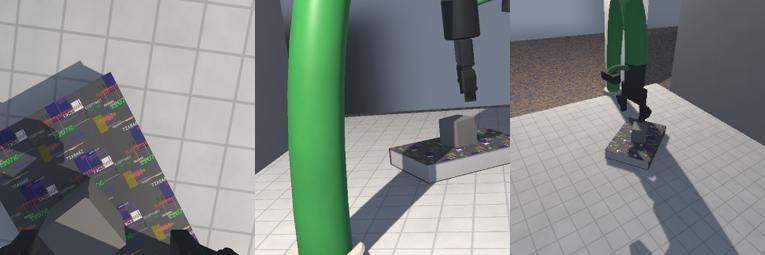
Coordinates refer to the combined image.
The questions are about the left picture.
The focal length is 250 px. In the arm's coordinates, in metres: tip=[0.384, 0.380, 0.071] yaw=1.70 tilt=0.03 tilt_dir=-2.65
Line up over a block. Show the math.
Block: pixel (84, 223)
Going straight down, the gripper lands at: (105, 190)
Error right in the picture ≈ -0.015 m
Error up in the picture ≈ -0.008 m
Picture right, in the arm's axes = (cos(yaw), sin(yaw)) = (cos(1.70), sin(1.70)) = (-0.129, 0.992)
Picture up, in the arm's axes = (-sin(yaw), cos(yaw)) = (-0.992, -0.129)
Move = error right × picture right + error up × picture up = -0.015 × (-0.129, 0.992) + (-0.008) × (-0.992, -0.129) = (0.010, -0.014) m
New position = tip + move = (0.384, 0.380) + (0.010, -0.014) = (0.394, 0.366) m
Length of the move = √(0.010² + (-0.014)²) = 0.017 m
Lined up before moving (within 0.02 m)? 0.017 < 0.02, so yes
